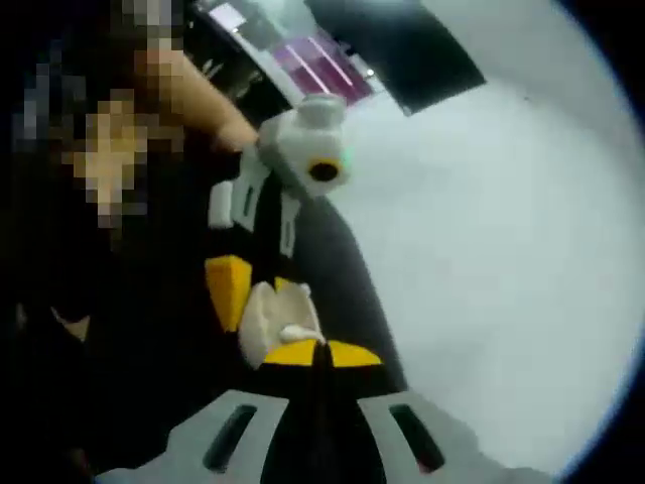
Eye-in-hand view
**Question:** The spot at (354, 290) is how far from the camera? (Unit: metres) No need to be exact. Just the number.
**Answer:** 0.47

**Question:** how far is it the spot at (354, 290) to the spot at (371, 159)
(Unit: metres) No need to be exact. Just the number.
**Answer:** 0.87

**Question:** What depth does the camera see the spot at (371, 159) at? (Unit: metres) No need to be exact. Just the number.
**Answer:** 1.10

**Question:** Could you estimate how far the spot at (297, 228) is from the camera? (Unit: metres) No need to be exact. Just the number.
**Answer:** 0.35

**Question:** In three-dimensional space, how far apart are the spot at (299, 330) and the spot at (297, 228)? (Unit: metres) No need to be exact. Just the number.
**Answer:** 0.24

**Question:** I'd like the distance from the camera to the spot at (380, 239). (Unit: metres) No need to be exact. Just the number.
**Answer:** 0.84

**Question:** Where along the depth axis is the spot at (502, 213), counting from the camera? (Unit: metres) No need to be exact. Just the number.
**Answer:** 0.57

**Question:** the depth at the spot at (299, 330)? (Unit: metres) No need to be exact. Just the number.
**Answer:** 0.12

